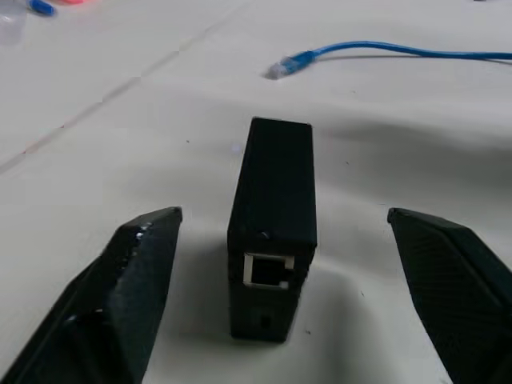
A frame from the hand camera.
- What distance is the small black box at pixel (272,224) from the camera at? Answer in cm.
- 7.4 cm
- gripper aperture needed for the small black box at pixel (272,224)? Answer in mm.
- 21 mm
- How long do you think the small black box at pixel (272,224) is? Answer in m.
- 0.071 m
